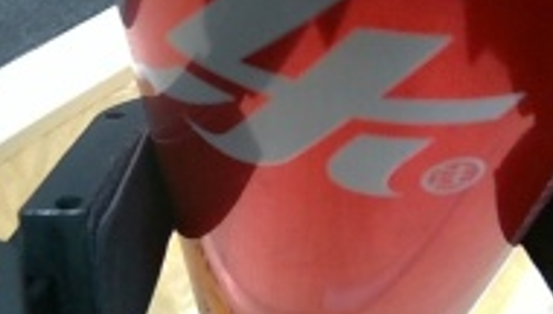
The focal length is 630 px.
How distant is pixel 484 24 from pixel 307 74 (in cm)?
1.4

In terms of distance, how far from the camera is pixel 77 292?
7.1 cm

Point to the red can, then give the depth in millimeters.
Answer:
(365, 42), 46 millimeters

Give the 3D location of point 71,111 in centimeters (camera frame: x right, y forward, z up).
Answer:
(-6.9, 21.5, 1.6)

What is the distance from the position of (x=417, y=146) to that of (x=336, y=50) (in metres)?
0.013

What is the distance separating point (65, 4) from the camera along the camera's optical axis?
142.8 centimetres

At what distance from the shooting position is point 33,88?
414mm

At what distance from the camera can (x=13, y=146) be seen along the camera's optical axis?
204 millimetres

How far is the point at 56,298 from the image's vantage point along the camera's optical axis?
7.2cm

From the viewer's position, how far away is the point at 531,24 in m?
0.044

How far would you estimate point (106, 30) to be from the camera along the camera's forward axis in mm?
452

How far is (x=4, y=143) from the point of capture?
20.0cm

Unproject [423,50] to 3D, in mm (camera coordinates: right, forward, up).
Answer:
(11, 46, 8)
